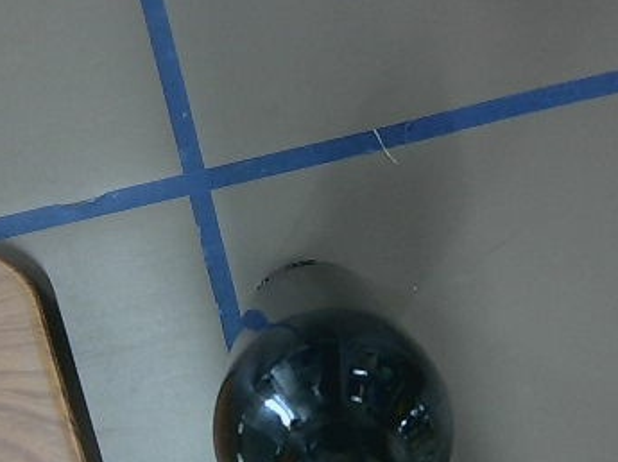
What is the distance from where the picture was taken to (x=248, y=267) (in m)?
0.39

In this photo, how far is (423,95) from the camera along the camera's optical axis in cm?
38.9

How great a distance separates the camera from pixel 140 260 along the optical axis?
39.0cm

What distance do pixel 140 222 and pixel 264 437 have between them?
0.612ft

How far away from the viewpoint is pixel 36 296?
0.38 m

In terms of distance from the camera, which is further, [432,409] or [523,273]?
[523,273]

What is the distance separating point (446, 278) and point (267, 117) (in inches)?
4.47

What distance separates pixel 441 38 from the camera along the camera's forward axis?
15.25 inches

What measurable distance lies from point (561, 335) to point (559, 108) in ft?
0.36

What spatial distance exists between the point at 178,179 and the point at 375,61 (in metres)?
0.10

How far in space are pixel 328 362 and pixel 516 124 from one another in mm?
205

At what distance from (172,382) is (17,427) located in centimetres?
7.7

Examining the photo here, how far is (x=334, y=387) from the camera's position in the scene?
0.22 m

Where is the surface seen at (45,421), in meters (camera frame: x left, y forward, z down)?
(0.126, 0.392, 0.091)

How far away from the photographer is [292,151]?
389mm

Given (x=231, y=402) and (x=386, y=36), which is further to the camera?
(x=386, y=36)

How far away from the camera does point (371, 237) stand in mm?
394

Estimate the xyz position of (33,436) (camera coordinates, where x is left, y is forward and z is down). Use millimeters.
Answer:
(132, 392, 98)

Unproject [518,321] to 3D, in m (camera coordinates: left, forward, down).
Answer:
(-0.102, 0.401, 0.044)

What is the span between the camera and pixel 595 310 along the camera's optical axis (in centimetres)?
40.2
